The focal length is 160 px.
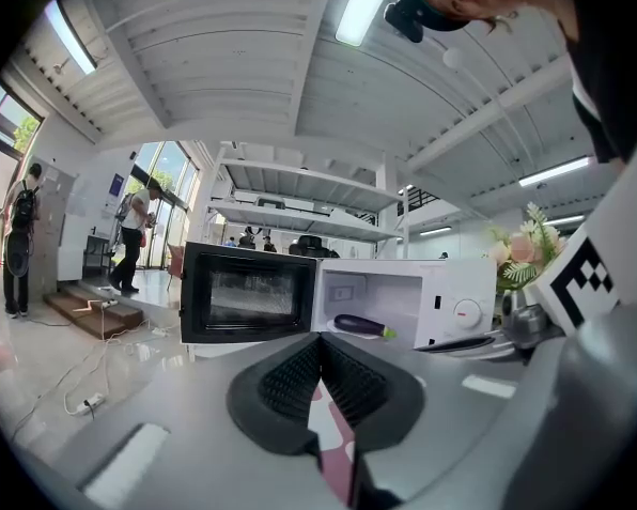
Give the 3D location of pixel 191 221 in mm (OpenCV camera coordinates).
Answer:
(-4274, -1115, 4608)

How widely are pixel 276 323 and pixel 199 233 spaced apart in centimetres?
115.1

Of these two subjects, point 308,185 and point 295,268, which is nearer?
point 295,268

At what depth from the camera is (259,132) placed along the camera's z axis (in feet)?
5.84

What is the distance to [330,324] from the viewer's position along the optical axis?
41.8 centimetres

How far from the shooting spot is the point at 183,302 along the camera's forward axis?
289 mm

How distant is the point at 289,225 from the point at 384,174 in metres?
1.60

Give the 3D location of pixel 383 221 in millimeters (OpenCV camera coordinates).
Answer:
(858, -443, 2036)

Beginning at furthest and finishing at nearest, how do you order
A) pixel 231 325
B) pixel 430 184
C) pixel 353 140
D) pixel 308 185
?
1. pixel 430 184
2. pixel 353 140
3. pixel 308 185
4. pixel 231 325

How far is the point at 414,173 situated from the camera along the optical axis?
2319mm

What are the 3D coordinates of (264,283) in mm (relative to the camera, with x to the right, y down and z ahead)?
(-139, 74, 402)

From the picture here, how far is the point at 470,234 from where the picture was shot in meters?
3.52

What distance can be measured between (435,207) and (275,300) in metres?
4.93

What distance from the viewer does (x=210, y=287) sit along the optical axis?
1.079ft

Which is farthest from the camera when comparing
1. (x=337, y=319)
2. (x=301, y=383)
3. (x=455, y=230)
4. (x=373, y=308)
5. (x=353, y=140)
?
(x=455, y=230)

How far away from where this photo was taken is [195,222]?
467.8 centimetres

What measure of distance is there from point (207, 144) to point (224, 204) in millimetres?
5001

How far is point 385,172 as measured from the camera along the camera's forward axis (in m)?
2.10

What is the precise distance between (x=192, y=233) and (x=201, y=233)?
188.93 inches

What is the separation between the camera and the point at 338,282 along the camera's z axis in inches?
21.48

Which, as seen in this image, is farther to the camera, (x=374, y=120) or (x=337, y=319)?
(x=374, y=120)

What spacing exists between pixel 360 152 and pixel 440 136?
1.16 meters

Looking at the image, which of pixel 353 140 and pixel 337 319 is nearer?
pixel 337 319
